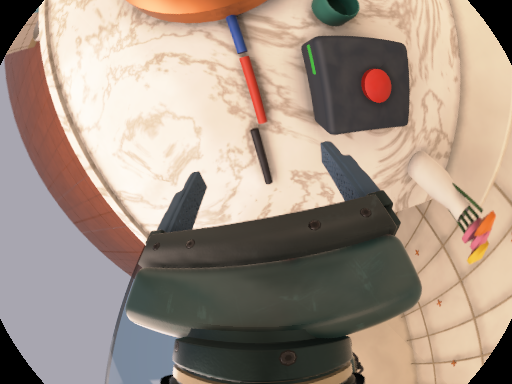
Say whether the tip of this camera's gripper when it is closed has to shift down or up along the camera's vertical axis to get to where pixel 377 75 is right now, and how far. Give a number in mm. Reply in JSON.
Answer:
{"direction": "up", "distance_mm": 142}

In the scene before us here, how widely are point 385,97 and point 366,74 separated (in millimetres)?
47

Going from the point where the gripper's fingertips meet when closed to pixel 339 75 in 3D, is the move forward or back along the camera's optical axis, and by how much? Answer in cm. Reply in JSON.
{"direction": "forward", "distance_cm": 3.2}

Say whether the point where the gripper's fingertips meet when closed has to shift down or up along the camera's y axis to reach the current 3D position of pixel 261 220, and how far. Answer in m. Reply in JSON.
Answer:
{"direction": "down", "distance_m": 0.035}

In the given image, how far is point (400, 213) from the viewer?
1003 mm

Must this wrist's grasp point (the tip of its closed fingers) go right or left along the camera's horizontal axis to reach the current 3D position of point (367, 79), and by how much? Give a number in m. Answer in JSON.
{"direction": "right", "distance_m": 0.155}

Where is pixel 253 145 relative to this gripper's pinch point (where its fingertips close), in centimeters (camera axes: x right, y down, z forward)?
(-0.9, -7.3, 19.9)

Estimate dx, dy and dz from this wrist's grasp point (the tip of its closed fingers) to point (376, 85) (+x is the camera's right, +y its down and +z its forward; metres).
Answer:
(0.169, -0.128, 0.019)

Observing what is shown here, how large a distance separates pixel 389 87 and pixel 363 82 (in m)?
0.05

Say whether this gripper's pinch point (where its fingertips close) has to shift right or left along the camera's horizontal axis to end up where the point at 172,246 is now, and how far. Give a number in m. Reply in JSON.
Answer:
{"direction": "left", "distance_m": 0.041}

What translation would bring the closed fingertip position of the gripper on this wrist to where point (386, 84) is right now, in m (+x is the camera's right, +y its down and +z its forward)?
(0.188, -0.134, 0.015)

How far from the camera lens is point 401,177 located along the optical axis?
0.39 m

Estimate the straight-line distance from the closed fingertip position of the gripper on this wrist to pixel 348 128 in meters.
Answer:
0.18

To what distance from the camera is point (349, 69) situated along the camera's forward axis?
0.574 feet

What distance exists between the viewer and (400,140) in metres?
0.32

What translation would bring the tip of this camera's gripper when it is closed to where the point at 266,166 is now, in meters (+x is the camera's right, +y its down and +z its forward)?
(0.019, -0.031, 0.212)

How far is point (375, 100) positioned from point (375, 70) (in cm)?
4.7

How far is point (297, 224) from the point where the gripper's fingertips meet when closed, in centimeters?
9.7

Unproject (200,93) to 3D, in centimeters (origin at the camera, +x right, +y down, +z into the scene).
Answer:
(-10.6, -18.8, 28.0)

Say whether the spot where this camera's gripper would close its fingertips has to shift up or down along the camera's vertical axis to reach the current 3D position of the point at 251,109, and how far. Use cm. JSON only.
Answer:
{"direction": "up", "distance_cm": 13.4}
